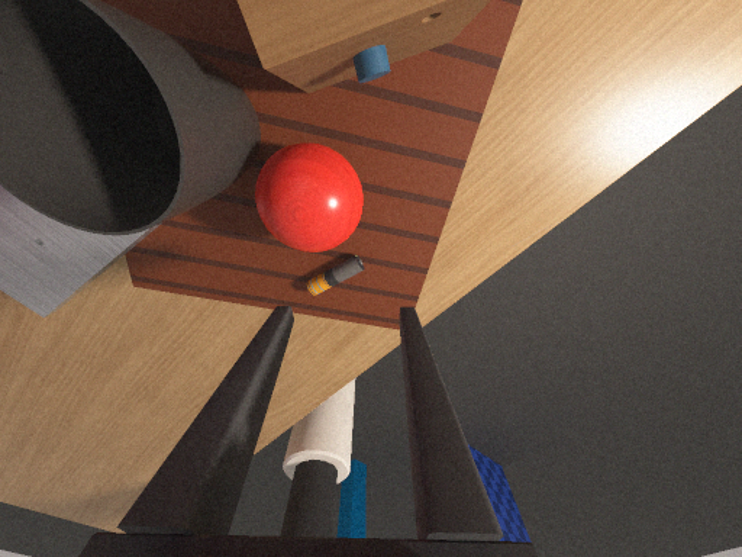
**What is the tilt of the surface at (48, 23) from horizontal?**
88°

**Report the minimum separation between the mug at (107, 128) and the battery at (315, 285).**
9.2 cm

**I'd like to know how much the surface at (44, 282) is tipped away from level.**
0°

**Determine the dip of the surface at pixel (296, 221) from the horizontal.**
8°

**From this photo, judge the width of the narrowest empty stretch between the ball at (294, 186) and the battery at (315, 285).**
2.9 cm

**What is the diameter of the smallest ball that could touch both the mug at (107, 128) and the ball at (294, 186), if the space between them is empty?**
1.0 cm

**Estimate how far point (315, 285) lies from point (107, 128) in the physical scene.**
15.5 cm

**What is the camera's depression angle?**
61°

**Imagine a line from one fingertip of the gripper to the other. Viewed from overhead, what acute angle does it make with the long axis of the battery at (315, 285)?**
30°

